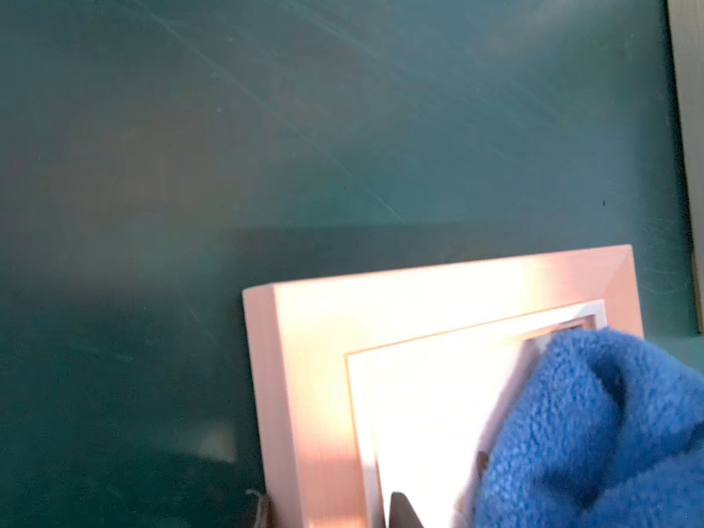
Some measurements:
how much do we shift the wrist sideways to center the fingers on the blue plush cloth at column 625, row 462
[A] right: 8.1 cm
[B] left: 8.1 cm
[A]
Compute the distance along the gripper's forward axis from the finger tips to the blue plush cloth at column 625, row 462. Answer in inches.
0.4 in
